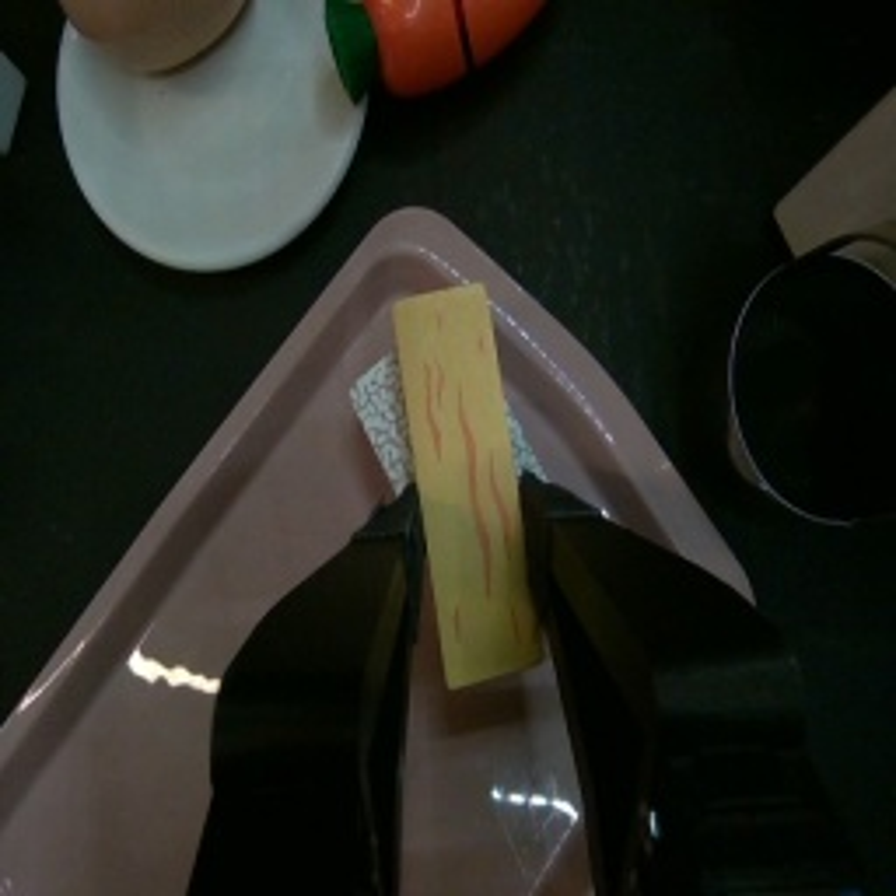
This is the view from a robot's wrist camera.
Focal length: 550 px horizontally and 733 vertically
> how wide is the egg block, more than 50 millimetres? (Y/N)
N
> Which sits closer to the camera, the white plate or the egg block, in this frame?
The egg block, I think.
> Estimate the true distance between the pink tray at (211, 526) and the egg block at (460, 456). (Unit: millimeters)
About 84 millimetres.
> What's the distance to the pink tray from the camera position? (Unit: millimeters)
169 millimetres or so.
